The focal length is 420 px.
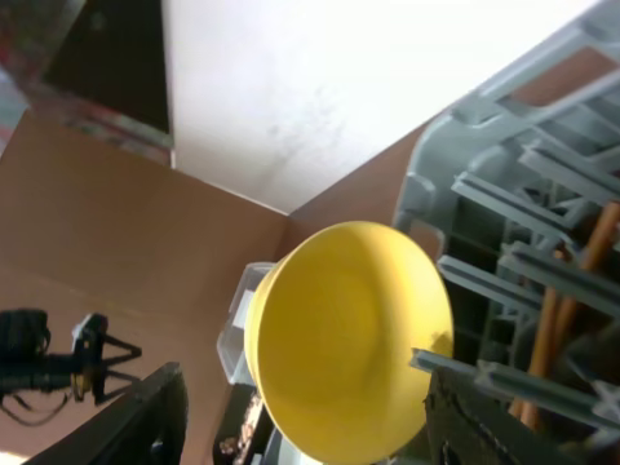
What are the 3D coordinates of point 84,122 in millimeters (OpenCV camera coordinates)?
(-611, -299, 1118)

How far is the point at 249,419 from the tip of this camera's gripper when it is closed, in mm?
762

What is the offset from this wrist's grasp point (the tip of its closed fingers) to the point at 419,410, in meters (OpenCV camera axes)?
(0.063, 0.066, 0.143)

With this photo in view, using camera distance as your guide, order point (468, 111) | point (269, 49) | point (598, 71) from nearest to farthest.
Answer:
point (598, 71)
point (468, 111)
point (269, 49)

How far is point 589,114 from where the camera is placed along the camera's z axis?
9.41 inches

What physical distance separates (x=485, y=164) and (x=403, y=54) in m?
0.22

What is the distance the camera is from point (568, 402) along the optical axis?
203 millimetres

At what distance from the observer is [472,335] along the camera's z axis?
0.953ft

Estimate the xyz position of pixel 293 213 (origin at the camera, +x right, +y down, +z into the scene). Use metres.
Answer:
(-0.047, -0.054, 1.201)

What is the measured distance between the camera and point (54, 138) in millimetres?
1093

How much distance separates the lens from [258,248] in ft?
4.10

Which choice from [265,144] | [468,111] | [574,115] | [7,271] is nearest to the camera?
[574,115]

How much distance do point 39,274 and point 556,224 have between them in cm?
114.7

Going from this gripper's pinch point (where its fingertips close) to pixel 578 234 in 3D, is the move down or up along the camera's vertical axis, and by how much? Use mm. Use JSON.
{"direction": "up", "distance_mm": 33}

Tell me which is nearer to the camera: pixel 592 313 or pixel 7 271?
pixel 592 313

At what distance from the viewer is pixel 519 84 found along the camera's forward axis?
235 millimetres

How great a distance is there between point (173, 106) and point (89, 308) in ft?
1.97

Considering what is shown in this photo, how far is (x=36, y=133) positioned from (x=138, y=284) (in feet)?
1.57

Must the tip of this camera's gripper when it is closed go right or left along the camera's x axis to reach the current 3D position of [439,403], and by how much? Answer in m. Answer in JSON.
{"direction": "right", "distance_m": 0.028}

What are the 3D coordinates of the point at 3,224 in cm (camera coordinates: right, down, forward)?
(-76.9, -2.1, 102.9)

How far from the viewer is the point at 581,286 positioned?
21.3cm

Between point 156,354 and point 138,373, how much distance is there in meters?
0.06

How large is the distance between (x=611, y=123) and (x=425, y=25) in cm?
24.1

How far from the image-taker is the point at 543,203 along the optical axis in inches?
11.55

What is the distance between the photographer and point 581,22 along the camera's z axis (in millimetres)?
192

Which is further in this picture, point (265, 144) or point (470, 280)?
point (265, 144)
